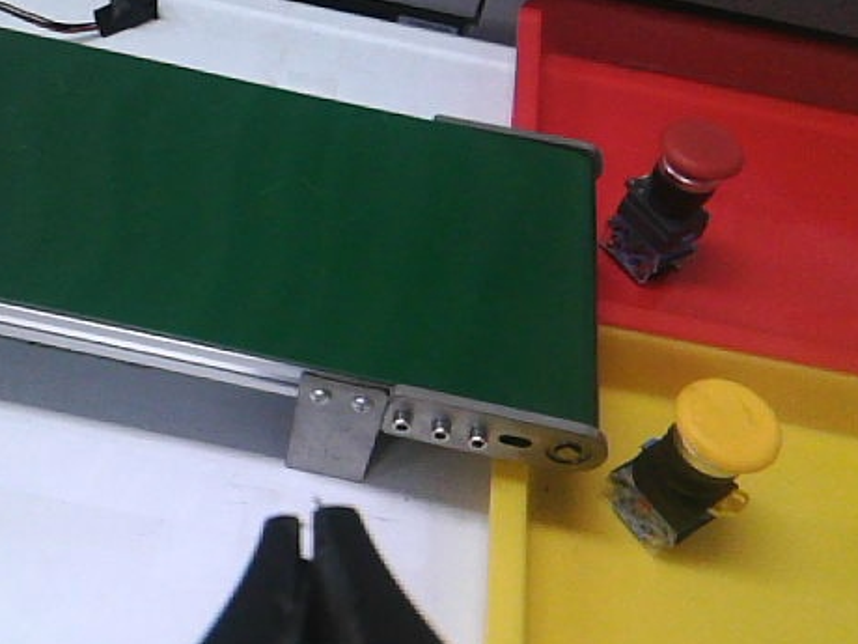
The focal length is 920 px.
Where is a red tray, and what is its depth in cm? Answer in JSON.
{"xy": [797, 275], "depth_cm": 47.9}
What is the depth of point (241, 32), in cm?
55.8
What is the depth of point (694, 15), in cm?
54.5
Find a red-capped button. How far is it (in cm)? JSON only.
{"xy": [702, 150], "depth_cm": 41.4}
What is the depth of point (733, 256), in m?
0.483
